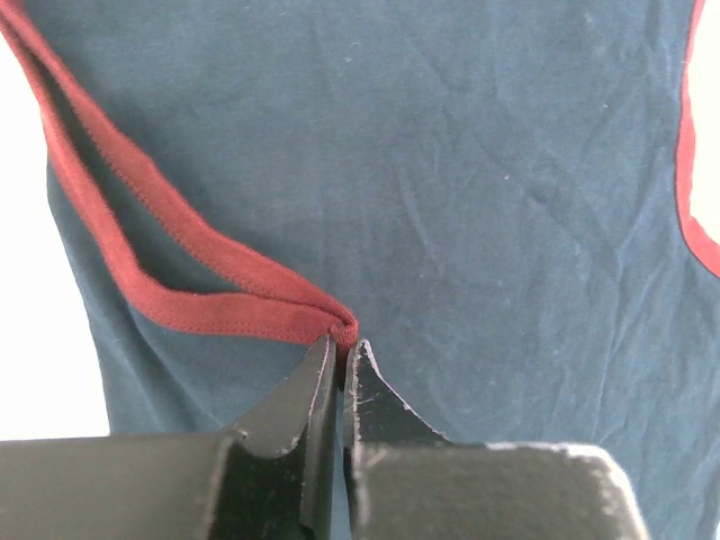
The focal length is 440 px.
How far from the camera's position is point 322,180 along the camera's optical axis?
0.188 m

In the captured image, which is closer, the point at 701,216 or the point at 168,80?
the point at 168,80

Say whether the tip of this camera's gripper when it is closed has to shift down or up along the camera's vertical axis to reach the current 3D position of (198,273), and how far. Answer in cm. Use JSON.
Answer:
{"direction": "up", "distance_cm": 2.4}

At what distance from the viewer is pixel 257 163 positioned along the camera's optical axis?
179 millimetres

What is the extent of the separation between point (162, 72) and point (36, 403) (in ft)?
0.452

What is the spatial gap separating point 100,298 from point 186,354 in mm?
39

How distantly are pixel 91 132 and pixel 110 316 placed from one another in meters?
0.068

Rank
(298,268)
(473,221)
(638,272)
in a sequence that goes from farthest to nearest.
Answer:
(638,272), (473,221), (298,268)

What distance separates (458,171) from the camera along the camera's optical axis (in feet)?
0.675

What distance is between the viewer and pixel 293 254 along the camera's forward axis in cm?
19.1

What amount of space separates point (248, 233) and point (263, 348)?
4.9 centimetres

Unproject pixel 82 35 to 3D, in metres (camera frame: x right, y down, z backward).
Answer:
(-0.099, -0.083, -0.151)

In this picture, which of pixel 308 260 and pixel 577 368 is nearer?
pixel 308 260

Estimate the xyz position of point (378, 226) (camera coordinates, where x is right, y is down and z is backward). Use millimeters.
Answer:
(5, -21, -200)

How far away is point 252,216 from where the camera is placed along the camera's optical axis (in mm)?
183

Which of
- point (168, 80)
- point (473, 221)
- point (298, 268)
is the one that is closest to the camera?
point (168, 80)

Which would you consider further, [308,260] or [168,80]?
[308,260]

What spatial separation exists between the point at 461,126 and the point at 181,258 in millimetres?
135

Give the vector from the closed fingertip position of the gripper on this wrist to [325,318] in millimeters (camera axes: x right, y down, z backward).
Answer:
(-8, -6, -28)

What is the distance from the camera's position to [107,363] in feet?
0.565

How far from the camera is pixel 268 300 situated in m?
0.176

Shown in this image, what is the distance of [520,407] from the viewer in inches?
9.67

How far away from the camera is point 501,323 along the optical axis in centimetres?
23.0

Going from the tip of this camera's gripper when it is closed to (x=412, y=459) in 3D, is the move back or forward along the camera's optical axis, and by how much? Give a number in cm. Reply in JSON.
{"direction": "back", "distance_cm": 11.6}

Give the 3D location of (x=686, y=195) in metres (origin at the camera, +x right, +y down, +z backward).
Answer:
(0.185, -0.045, -0.251)

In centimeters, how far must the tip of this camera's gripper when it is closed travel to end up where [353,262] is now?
5.9

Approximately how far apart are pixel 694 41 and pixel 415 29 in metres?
0.160
